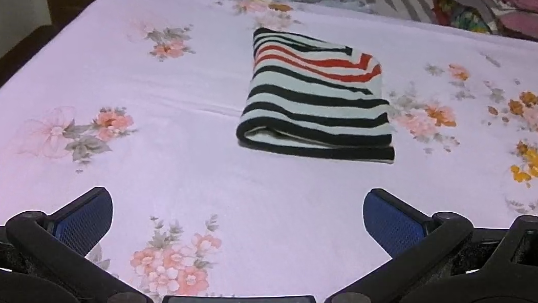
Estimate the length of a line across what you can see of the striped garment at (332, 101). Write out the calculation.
Physical size: about 20.7 cm
Edges: (250, 86), (386, 111)
Size in pixels = sqrt((386 - 250)^2 + (111 - 86)^2) = 138 px
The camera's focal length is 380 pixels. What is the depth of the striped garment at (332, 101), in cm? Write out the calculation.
Depth = focal length * physical size / size in pixels = 380 * 20.7 / 138 = 57.0 cm
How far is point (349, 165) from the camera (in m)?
0.490
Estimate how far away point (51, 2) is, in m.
2.410
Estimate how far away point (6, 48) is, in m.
2.199
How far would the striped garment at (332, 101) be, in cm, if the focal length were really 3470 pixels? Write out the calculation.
Depth = focal length * physical size / size in pixels = 3470 * 20.7 / 138 = 520.5 cm
